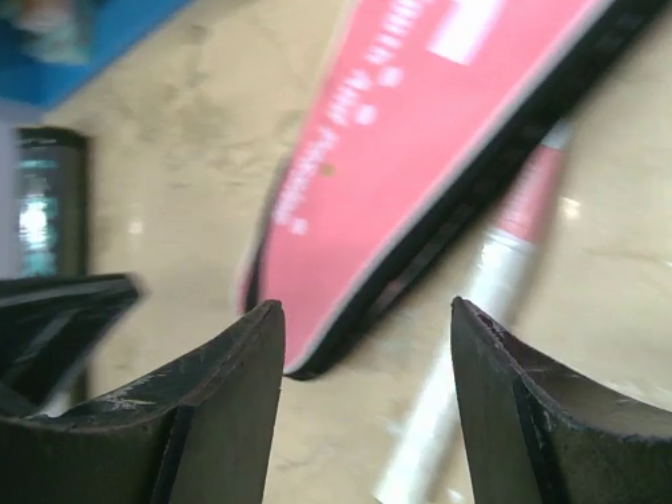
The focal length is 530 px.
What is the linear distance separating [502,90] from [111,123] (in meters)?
0.46

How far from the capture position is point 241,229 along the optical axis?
418 mm

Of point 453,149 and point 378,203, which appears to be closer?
point 453,149

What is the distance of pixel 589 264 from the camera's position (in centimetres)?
24.0

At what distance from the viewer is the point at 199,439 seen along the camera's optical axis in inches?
3.06

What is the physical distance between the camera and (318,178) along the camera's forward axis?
31.1 centimetres

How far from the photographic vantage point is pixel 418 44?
0.894 feet

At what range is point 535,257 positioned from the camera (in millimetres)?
256

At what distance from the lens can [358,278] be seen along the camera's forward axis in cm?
28.3

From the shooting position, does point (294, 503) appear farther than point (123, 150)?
No

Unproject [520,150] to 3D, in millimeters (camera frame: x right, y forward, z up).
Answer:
(88, 245, 48)

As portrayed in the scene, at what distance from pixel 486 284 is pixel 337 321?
0.289ft

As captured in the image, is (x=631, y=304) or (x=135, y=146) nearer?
(x=631, y=304)

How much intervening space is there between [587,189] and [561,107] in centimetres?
4.0

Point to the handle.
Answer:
(486, 308)

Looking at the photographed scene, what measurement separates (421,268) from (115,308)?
165mm

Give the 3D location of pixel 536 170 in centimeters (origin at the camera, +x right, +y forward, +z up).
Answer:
(9.5, 24.2, 3.9)

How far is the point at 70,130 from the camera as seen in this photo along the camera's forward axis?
0.58 m
